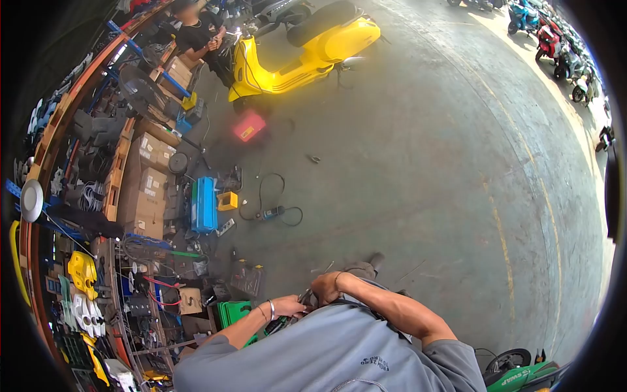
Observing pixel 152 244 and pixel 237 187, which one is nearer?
pixel 152 244

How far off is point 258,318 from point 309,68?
1.867 m

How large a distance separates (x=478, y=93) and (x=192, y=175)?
3.579 metres

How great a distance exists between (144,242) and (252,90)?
1543 mm

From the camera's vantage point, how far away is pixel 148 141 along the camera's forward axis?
194.0 centimetres

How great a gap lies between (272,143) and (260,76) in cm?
67.8

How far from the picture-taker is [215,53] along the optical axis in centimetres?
120.3

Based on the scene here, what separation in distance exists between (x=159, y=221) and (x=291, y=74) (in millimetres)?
2335

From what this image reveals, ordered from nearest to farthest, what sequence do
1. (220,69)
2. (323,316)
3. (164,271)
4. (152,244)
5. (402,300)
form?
(323,316)
(402,300)
(152,244)
(220,69)
(164,271)

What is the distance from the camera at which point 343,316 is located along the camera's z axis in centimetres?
33.6

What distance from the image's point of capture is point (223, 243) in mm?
1834

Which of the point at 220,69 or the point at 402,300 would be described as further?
the point at 220,69

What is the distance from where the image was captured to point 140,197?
5.658ft

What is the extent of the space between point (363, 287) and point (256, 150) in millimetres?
1802

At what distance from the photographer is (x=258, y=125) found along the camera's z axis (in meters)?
1.920

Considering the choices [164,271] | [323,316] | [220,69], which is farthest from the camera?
[164,271]

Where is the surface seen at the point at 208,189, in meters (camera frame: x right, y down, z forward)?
(-1.136, -0.055, 1.958)

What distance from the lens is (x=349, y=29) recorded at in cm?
120.4

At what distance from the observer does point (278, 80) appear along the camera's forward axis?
5.481 ft

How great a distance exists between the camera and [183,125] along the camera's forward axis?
8.179 feet

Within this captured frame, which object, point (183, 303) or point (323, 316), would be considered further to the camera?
point (183, 303)

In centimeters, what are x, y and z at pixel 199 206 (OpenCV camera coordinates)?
(-118.1, 12.4, 182.7)

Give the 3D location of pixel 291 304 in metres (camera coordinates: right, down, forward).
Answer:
(-0.058, 0.277, 0.451)
